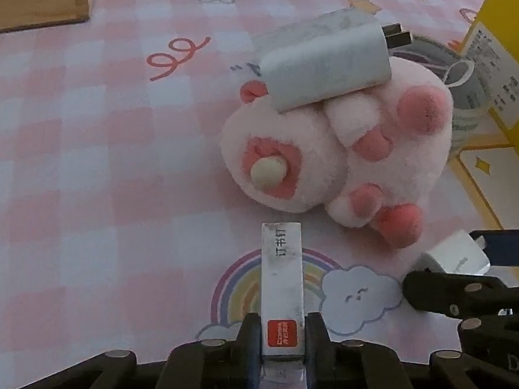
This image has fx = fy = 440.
Question: Where in the image do you see a staple box, and how far from the camera (in meters)? If something is missing from the image, reply "absent".
Answer: (282,283), 0.15 metres

Question: Find the table and give the pixel. If something is missing from the image, reply "absent".
Answer: (23,166)

